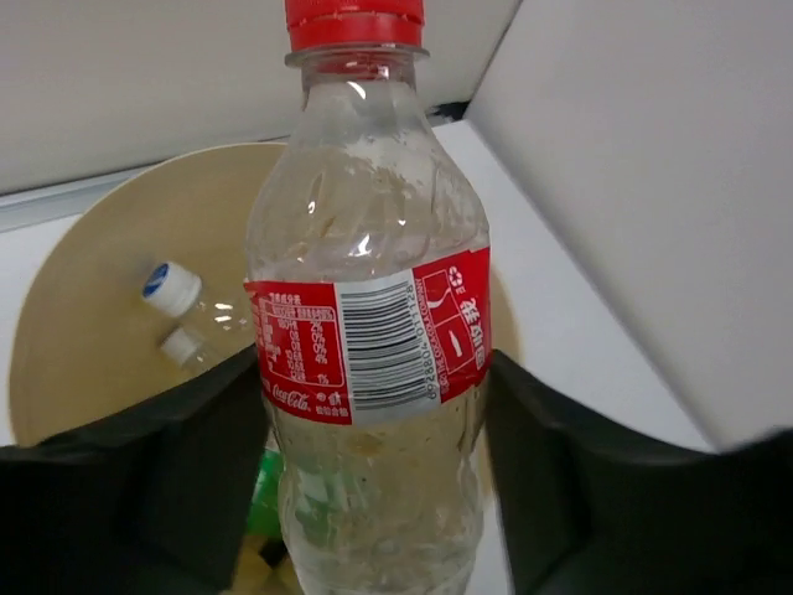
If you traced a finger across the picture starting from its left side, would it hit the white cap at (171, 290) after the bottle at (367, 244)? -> no
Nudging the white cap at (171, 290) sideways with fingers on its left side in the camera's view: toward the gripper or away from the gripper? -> toward the gripper
